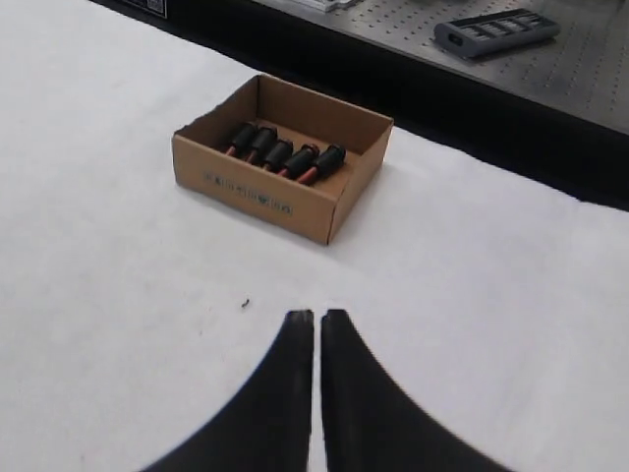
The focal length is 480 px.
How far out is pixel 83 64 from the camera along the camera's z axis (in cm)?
56.6

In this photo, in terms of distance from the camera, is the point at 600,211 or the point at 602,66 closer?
the point at 600,211

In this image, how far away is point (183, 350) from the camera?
312 mm

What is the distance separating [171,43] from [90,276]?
0.40 meters

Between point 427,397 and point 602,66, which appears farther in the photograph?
point 602,66

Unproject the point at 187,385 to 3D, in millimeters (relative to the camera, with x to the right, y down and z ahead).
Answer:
(-80, 105, 295)

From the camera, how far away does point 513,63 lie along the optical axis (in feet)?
1.99

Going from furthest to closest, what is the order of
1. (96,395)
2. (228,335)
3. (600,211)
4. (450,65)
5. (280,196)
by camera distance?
(450,65), (600,211), (280,196), (228,335), (96,395)

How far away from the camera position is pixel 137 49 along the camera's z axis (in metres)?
0.61

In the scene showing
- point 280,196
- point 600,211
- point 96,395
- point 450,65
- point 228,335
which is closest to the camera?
point 96,395

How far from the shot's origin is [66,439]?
10.38 inches

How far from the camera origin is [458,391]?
1.041ft

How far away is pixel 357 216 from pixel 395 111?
0.25 metres

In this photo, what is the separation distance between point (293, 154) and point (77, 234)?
0.20 m

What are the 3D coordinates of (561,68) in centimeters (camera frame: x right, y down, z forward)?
(31.0, -18.6, 61.6)

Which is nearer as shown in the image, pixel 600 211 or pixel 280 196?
pixel 280 196

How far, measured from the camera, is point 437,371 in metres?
0.33

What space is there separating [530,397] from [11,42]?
0.66 metres

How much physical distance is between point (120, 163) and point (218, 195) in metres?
0.10

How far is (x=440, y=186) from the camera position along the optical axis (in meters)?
0.48

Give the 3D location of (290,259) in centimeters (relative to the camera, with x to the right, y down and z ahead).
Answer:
(-2.3, 3.6, 38.3)

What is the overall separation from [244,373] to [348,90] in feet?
1.46

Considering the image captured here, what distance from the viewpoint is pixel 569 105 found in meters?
0.54
